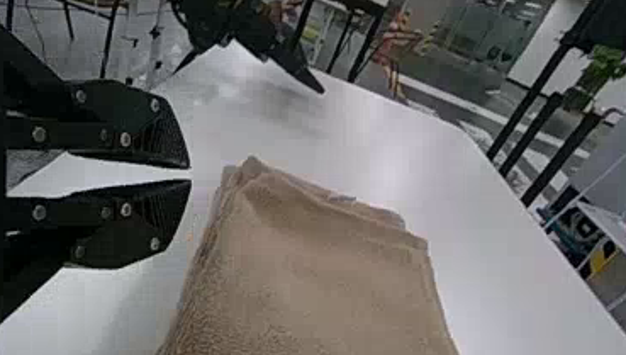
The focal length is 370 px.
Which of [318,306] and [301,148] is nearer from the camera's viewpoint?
[318,306]

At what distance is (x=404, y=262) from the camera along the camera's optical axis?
12.84 inches

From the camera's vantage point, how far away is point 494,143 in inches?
82.41

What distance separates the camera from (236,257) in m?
0.256

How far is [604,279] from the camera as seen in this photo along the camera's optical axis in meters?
2.000

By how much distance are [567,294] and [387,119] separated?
41.6cm

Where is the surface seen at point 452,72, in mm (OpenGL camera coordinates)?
(2217, 1677, -5814)

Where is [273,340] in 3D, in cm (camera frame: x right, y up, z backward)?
(-2.3, -9.5, -21.6)

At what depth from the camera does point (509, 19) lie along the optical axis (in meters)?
5.438

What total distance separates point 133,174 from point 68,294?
0.411 feet

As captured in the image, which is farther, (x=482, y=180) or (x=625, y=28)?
(x=625, y=28)

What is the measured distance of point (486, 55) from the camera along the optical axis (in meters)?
5.717

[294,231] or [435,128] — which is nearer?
[294,231]

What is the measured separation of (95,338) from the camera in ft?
0.660

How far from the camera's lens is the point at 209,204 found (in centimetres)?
32.5

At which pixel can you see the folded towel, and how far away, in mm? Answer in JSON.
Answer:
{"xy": [314, 282], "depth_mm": 271}

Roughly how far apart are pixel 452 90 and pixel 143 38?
16.165 ft

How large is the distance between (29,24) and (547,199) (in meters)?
3.926
